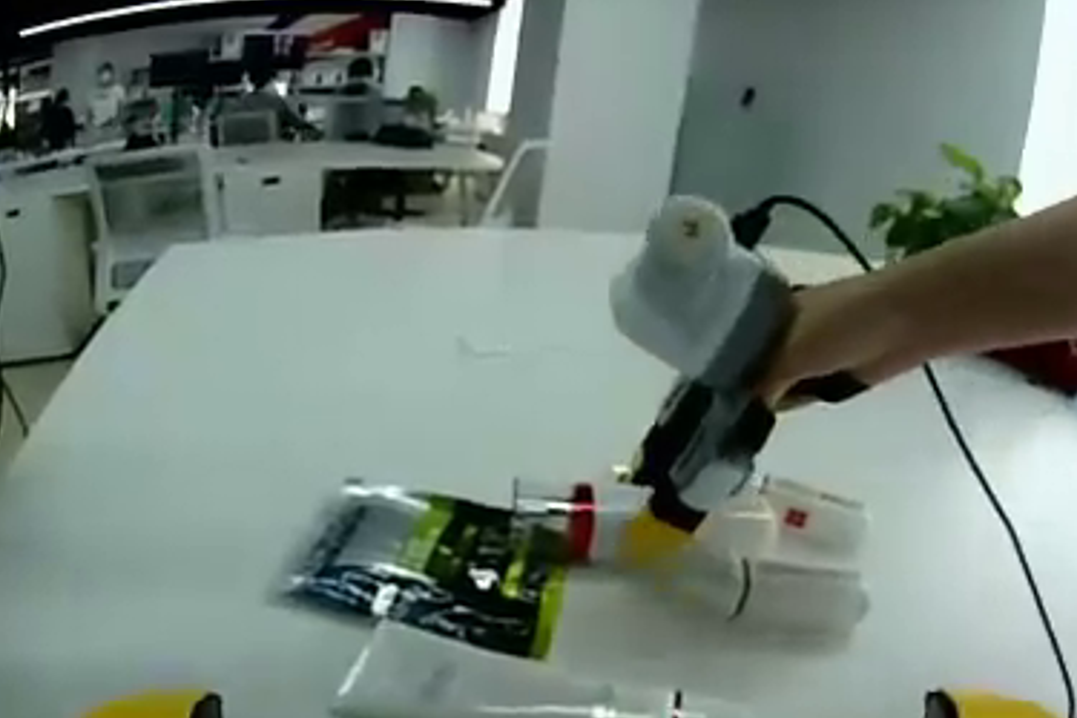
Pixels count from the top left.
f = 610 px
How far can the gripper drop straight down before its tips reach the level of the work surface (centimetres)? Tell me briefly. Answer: The fingertips are 14.9 cm off the work surface.
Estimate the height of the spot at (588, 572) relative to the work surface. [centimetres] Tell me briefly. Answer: Relative to the work surface, the height of the spot at (588, 572) is 0.0 cm.
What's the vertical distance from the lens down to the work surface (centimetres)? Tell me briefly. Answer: The lens's height over the work surface is 25.3 cm.
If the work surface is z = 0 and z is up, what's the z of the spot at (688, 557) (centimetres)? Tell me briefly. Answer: The spot at (688, 557) is 2.0 cm above the work surface.
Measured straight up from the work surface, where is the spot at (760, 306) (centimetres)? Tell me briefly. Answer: Relative to the work surface, the height of the spot at (760, 306) is 18.0 cm.
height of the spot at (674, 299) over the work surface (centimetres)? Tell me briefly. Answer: Relative to the work surface, the height of the spot at (674, 299) is 17.8 cm.
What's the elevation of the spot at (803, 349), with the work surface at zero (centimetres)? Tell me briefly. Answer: Measured up from the work surface, the spot at (803, 349) is at 16.4 cm.
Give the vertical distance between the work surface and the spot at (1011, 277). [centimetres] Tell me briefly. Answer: Measured up from the work surface, the spot at (1011, 277) is at 22.8 cm.
